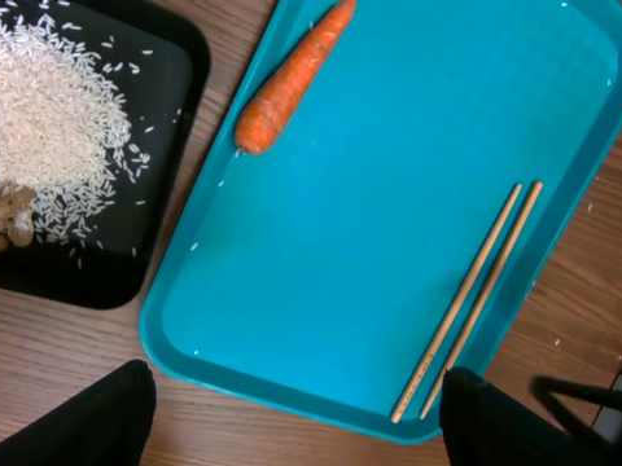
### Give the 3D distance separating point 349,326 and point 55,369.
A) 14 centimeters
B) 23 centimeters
B) 23 centimeters

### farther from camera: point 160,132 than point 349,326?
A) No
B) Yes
A) No

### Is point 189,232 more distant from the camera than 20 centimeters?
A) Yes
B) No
A) Yes

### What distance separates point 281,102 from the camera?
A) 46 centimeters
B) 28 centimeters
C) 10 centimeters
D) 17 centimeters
B) 28 centimeters

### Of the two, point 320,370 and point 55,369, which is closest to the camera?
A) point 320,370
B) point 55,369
B) point 55,369

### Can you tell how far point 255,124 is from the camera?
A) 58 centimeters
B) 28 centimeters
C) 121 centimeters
B) 28 centimeters

